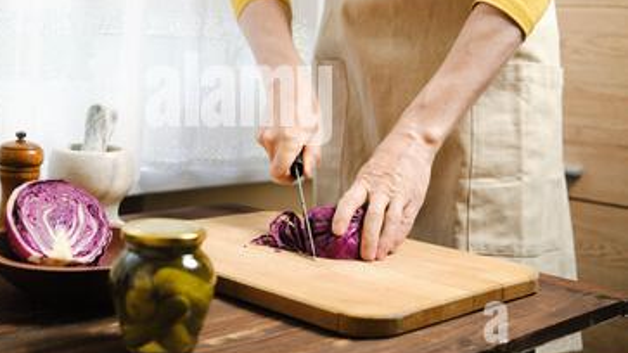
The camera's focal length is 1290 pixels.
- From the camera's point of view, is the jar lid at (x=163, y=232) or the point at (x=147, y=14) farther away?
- It would be the point at (x=147, y=14).
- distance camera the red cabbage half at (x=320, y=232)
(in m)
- Somewhere near 1.83 m.
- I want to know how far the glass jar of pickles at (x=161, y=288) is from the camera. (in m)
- Estimated at 1.39 m.
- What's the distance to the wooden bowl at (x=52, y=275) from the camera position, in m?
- Looks like 1.52 m.
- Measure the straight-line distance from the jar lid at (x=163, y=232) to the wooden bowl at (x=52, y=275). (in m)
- Best guess: 0.19 m.
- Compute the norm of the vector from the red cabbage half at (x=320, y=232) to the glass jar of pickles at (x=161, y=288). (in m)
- My estimate is 0.49 m.
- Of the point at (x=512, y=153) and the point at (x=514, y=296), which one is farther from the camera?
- It would be the point at (x=512, y=153).
